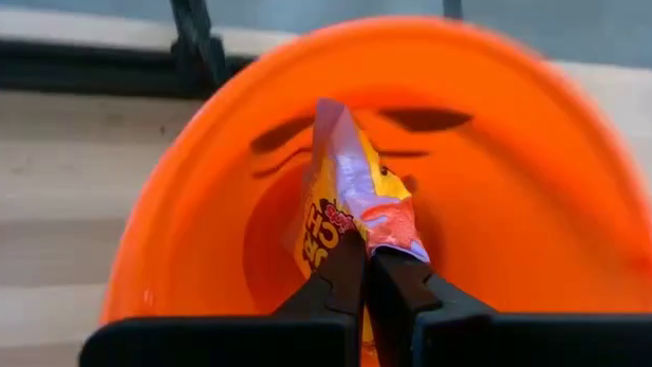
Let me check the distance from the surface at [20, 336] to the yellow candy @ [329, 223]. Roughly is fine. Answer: 0.17 meters
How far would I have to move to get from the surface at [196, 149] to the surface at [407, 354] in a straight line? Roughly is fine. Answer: 0.06 meters
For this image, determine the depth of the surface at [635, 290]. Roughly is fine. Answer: 0.10 meters
